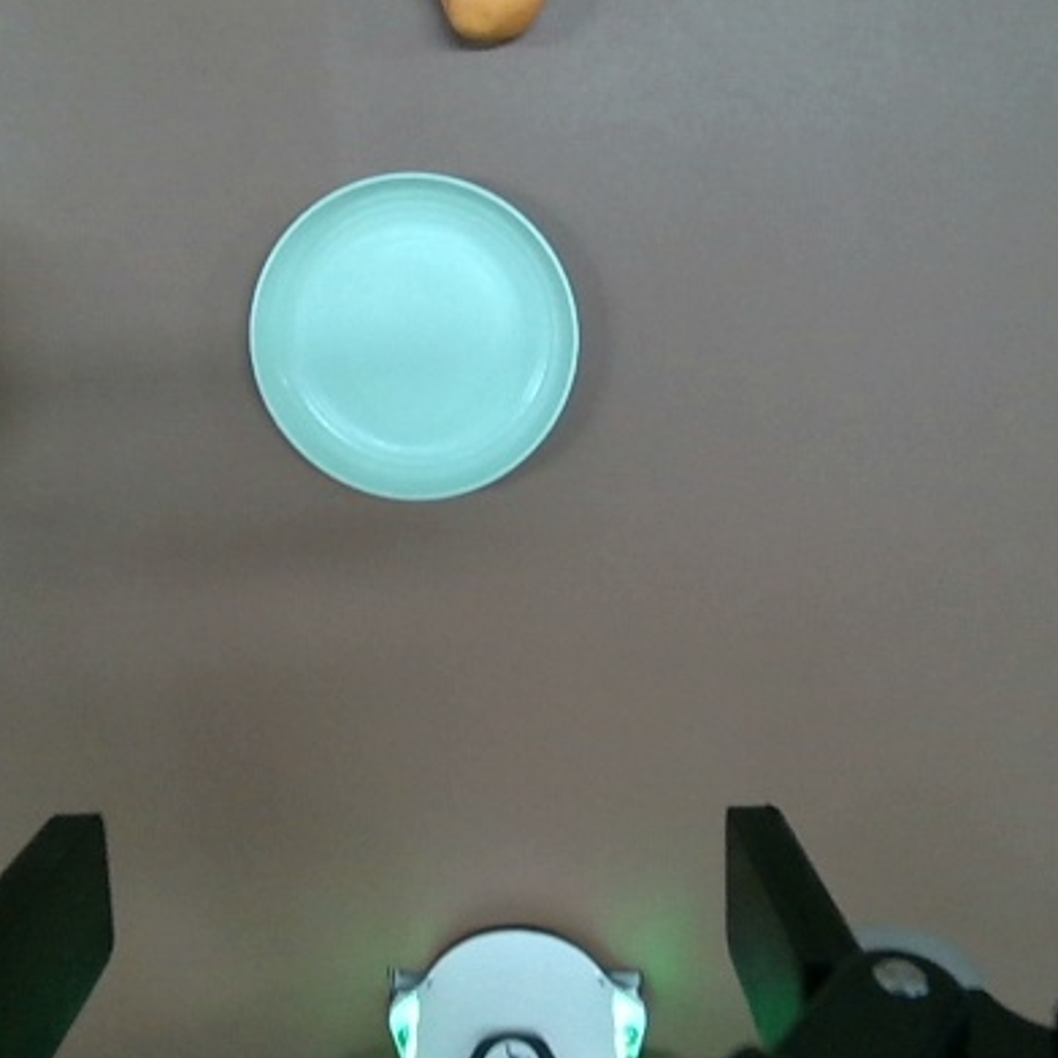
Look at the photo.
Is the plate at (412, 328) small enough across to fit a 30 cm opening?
yes
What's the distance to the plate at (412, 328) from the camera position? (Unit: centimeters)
63.9 cm
